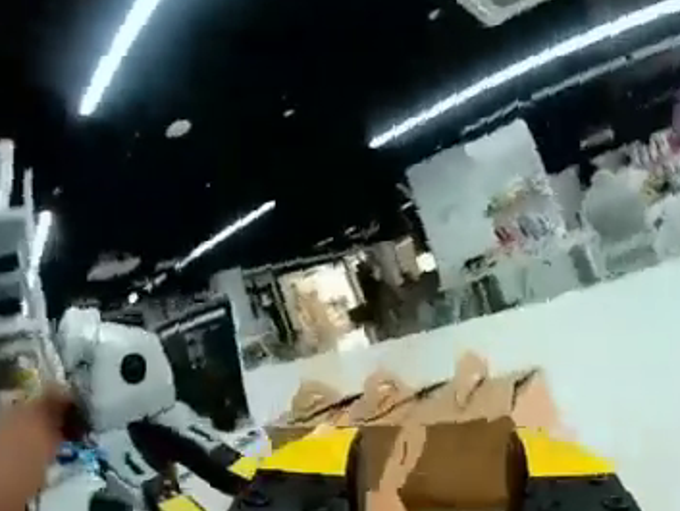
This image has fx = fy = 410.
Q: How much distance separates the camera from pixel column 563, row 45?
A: 2915 mm
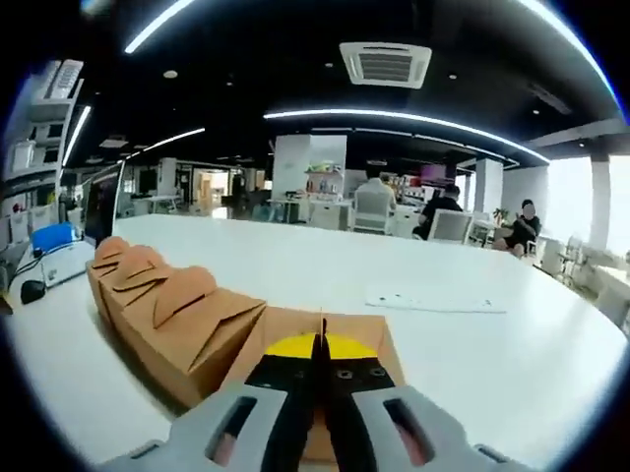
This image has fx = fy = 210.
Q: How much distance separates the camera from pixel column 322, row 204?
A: 3088 mm
